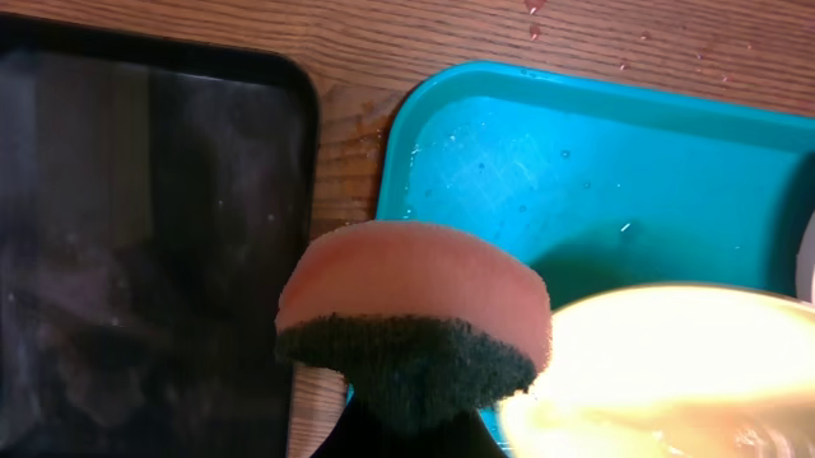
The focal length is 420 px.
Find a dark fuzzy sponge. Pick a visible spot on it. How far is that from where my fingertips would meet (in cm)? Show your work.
Where the fingertips would meet: pixel (405, 376), depth ≈ 9.5 cm
Dark fuzzy sponge: pixel (428, 369), depth ≈ 5.9 cm
Forward = object depth - fingertip depth = 5.9 - 9.5 = -3.6 cm
Right of the fingertips ≈ 0.4 cm
Down from the fingertips ≈ -1.4 cm
Straight-line distance = √(forward² + right² + down²) = √((-3.6)² + 0.4² + (-1.4)²) = 3.9 cm
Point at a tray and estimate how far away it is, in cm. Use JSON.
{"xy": [159, 127], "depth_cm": 22.0}
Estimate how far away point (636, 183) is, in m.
0.23
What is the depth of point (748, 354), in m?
0.18
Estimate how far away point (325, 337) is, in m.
0.06
